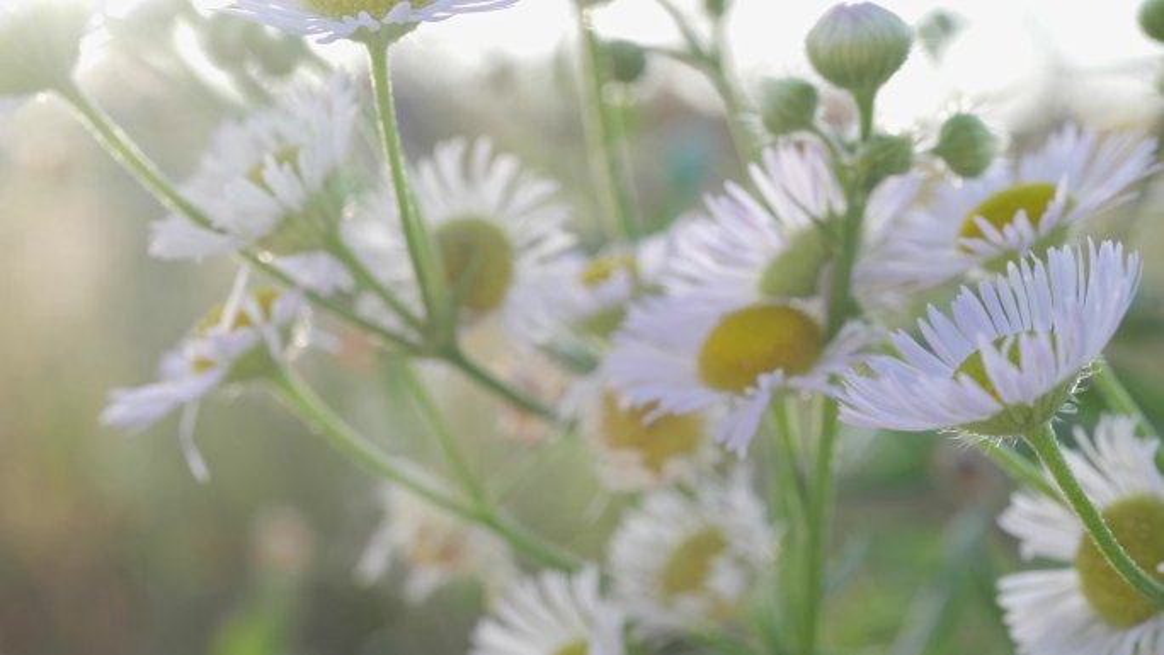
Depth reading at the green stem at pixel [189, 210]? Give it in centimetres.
17.4 cm
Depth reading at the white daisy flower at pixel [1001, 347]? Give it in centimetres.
13.8 cm
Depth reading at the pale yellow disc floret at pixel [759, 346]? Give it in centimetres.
16.8 cm
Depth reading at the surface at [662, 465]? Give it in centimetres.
20.2 cm
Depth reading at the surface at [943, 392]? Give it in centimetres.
13.1 cm
